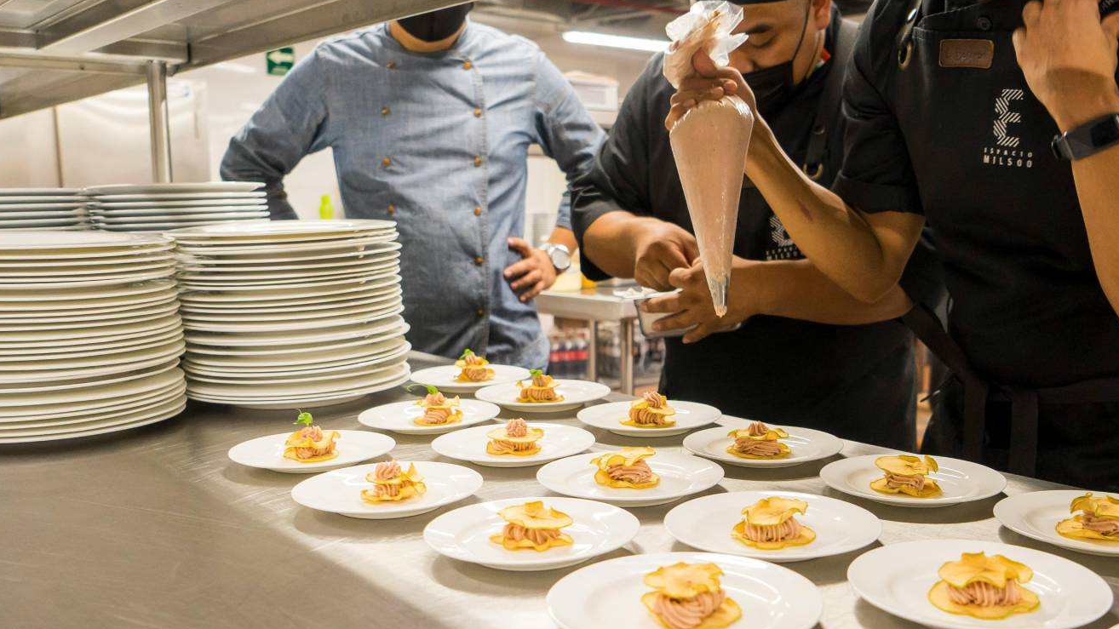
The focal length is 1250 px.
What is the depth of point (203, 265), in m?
1.844
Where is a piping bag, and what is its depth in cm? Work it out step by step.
Position in the image: (710, 140)
Endpoints: (703, 2), (720, 313)
Apparent span = √((720 - 703)² + (313 - 2)²) = 311 px
Real span ≈ 33.4 cm
Distance = focal length · real span / apparent span = 1250 · 33.4 / 311 = 134.2 cm
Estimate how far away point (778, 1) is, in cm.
219.1
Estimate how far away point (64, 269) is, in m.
1.677
